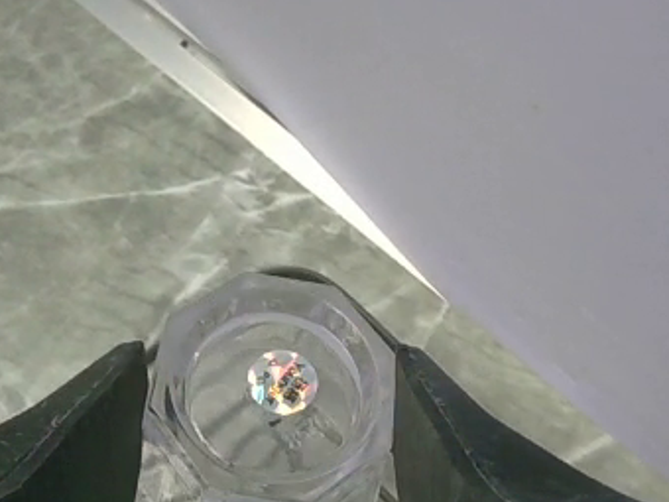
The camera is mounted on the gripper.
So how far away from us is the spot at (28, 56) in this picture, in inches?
15.9
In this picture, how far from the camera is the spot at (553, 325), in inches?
13.8
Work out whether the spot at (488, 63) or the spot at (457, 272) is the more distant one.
spot at (457, 272)
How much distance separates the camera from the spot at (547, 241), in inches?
12.7
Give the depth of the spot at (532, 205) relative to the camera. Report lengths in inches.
12.5
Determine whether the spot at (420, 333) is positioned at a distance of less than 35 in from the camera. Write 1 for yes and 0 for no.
1
